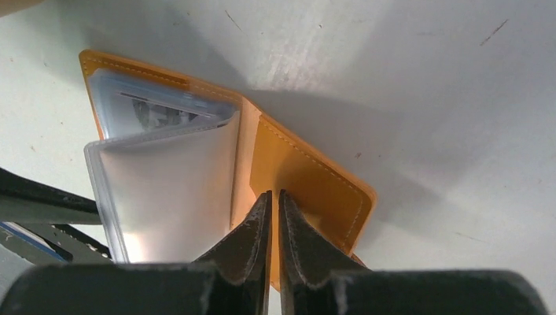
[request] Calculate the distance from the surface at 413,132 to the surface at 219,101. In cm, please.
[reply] Straight line: 8.3 centimeters.
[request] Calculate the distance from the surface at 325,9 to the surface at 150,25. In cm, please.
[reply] Straight line: 7.7 centimeters.
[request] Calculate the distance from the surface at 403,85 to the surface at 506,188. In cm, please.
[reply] Straight line: 6.0 centimeters.
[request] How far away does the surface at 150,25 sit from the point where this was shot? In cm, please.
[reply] About 14.7 centimeters.
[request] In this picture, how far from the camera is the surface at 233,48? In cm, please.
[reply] About 13.9 centimeters.
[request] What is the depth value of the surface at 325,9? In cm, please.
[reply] 11.8 centimeters from the camera.
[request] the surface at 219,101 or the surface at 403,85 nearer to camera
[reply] Going with the surface at 403,85.
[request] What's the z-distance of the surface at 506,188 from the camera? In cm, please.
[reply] Somewhere near 13.4 centimeters.
